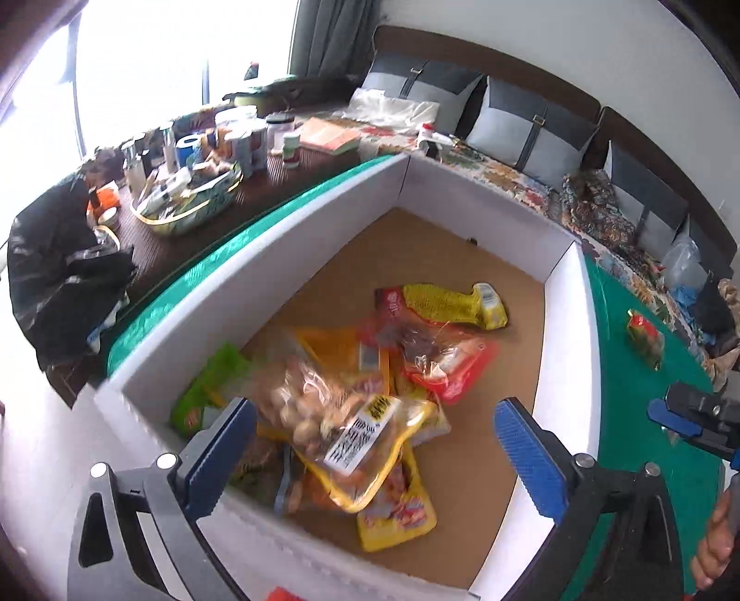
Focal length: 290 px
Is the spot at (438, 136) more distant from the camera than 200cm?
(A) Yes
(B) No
B
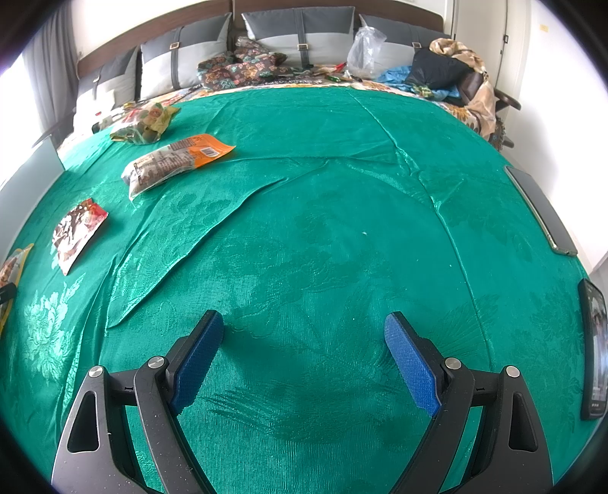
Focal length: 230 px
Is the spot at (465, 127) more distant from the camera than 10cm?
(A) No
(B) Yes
B
